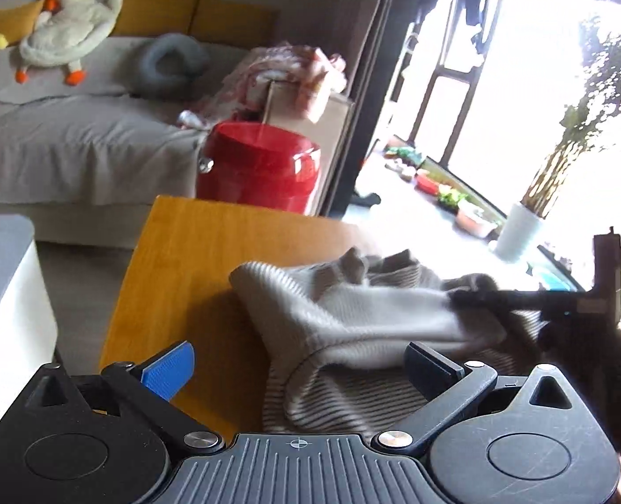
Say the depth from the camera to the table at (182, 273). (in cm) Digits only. 27.9
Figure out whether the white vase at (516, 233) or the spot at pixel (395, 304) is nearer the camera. spot at pixel (395, 304)
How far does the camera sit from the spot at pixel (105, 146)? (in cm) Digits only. 73.3
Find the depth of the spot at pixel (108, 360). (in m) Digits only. 0.184
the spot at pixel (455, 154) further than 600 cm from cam Nope.
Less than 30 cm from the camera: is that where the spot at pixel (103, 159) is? Nope.
